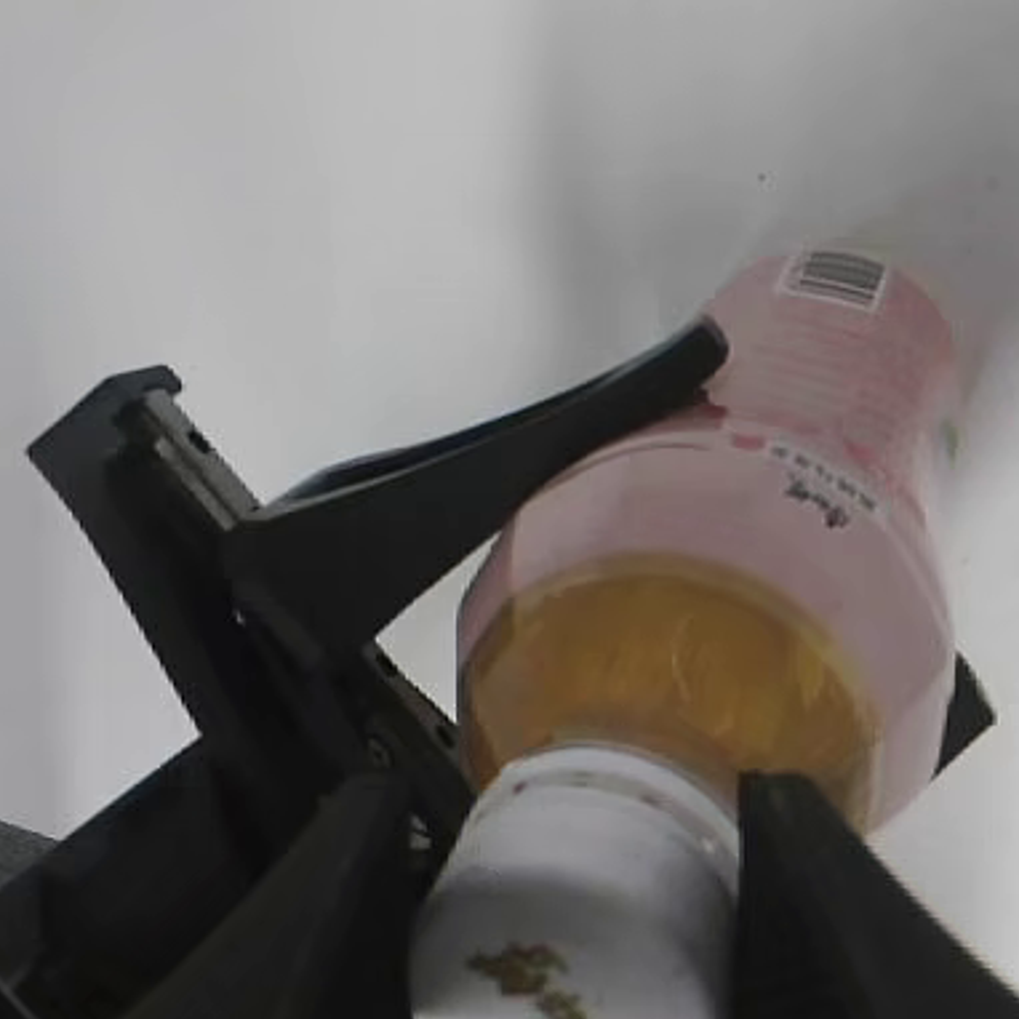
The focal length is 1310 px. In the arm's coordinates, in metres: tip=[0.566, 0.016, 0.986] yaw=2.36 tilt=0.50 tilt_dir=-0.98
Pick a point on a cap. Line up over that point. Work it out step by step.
Cap: at (566, 964)
Where the gripper would land: (580, 867)
Gap right in the picture ≈ 0.006 m
Gap up in the picture ≈ -0.001 m
Picture right, in the arm's axes = (cos(yaw), sin(yaw)) = (cos(2.36), sin(2.36)) = (-0.710, 0.704)
Picture up, in the arm's axes = (-sin(yaw), cos(yaw)) = (-0.704, -0.710)
Move = gap right × picture right + gap up × picture up = 0.006 × (-0.710, 0.704) + (-0.001) × (-0.704, -0.710) = (-0.004, 0.005) m
New position = tip + move = (0.566, 0.016) + (-0.004, 0.005) = (0.562, 0.021) m
Length of the move = √((-0.004)² + 0.005²) = 0.006 m
Lined up before the move (within 0.02 m)? 0.006 < 0.02, so yes
